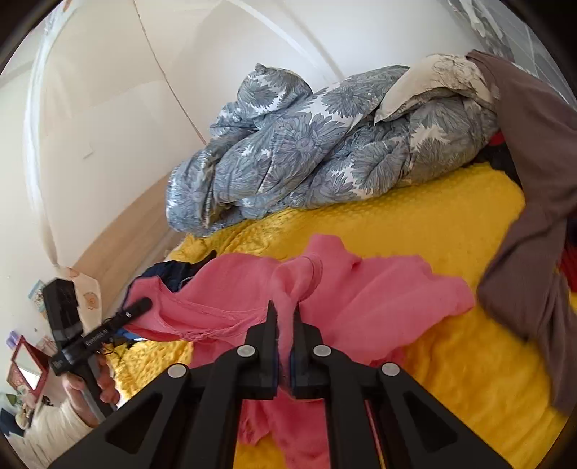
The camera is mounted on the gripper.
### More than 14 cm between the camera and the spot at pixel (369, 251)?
Yep

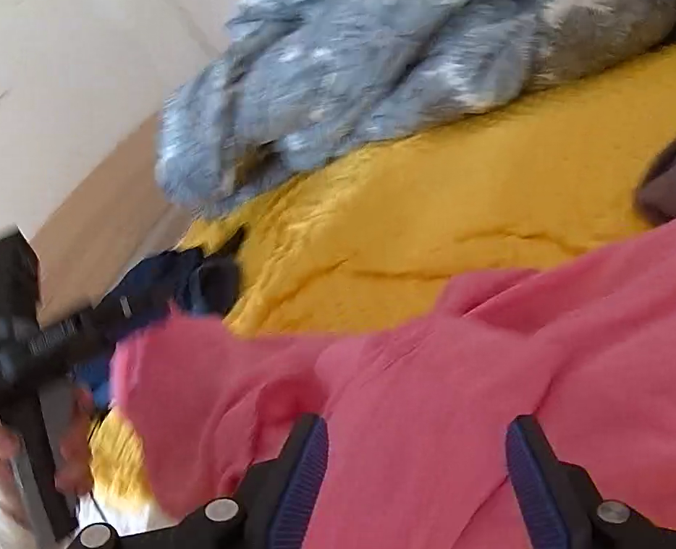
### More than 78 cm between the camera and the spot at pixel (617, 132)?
Nope

